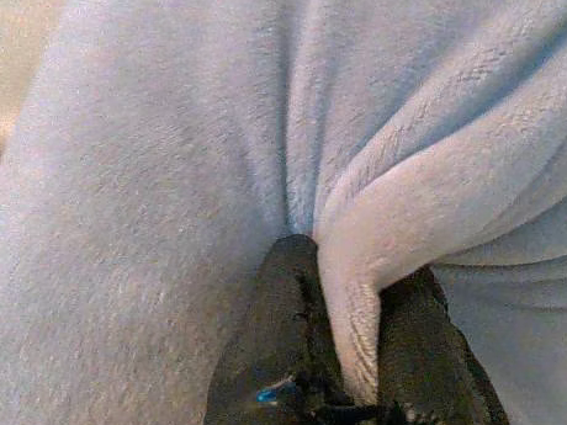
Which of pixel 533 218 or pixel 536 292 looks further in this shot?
pixel 536 292

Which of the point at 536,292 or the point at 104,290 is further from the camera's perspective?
the point at 536,292

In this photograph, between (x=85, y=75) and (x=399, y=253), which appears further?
(x=85, y=75)

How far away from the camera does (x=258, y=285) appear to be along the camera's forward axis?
7.9 cm

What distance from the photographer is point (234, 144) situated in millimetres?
94

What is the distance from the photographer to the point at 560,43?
0.232 ft

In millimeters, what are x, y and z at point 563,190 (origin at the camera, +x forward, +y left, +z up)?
(79, -45, 4)

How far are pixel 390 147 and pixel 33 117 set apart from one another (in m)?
0.07

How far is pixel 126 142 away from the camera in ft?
0.30

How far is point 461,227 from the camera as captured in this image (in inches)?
2.72

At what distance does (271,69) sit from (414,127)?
0.03 meters

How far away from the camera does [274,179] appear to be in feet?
0.31

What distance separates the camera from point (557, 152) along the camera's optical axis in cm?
7.3

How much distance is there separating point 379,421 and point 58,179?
0.07 metres

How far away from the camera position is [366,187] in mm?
79

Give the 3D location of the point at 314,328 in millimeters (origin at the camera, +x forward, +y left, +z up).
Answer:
(65, -4, -15)

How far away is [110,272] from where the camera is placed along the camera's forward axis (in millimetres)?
83

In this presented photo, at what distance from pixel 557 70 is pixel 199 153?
60mm

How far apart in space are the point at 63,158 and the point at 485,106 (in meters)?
0.07

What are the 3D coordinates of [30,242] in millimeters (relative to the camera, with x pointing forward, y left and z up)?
(83, 42, -5)

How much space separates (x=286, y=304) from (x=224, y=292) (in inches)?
0.92
